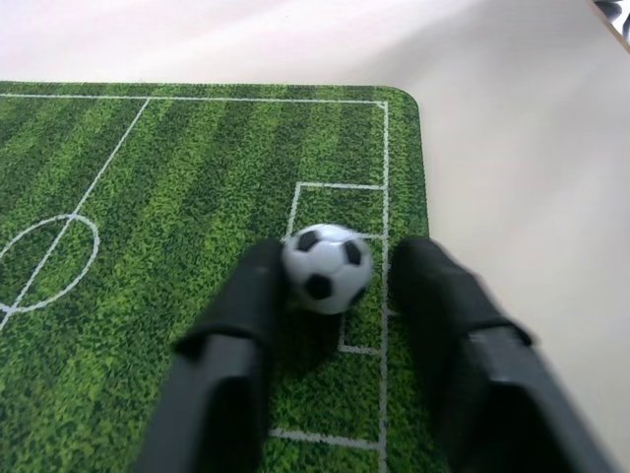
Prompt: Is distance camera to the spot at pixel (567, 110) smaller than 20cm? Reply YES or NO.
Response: YES.

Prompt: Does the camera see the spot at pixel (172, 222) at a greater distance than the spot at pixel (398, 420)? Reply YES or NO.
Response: YES.

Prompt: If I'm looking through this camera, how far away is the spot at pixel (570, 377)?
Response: About 9.3cm.

